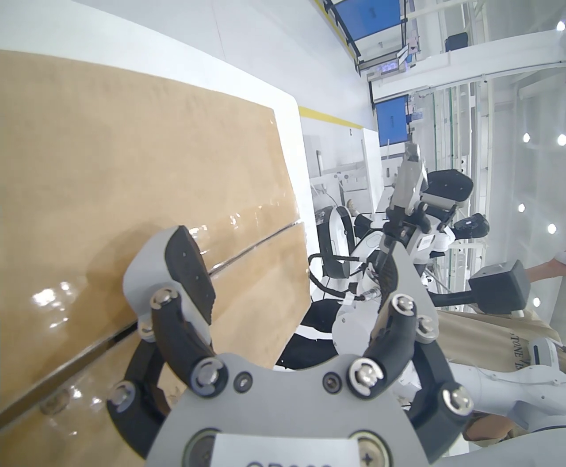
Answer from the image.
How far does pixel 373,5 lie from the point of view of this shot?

~2910 mm

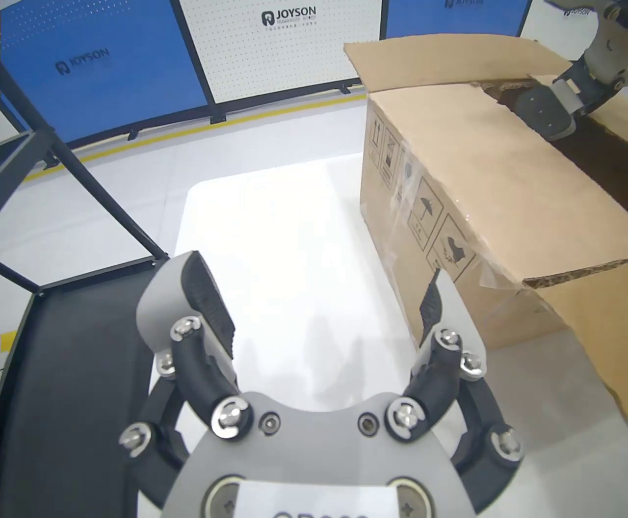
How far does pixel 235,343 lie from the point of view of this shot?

~258 mm

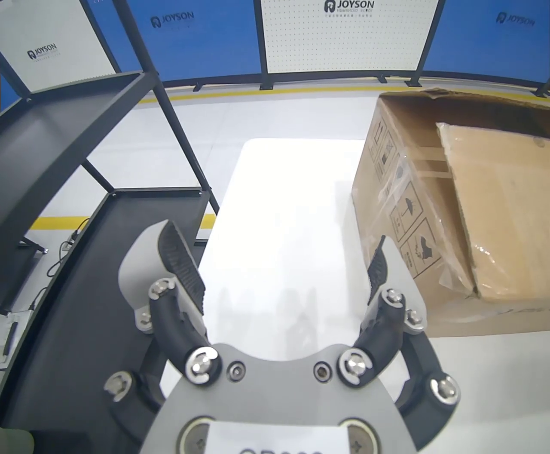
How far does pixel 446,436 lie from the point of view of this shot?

~181 mm

